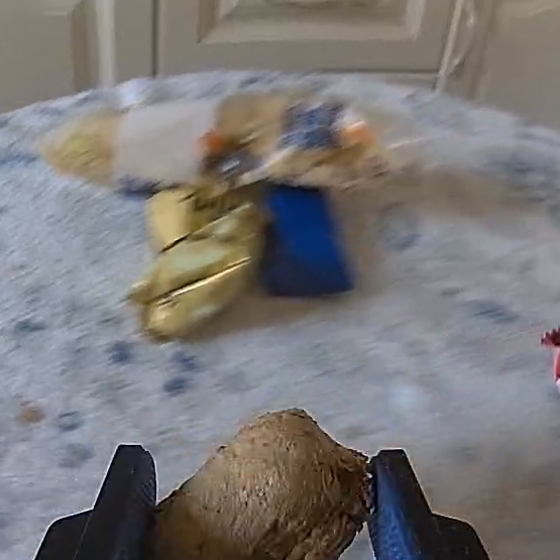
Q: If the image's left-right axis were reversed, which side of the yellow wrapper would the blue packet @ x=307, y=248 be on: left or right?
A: left
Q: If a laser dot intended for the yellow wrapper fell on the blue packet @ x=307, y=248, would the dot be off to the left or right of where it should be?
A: right
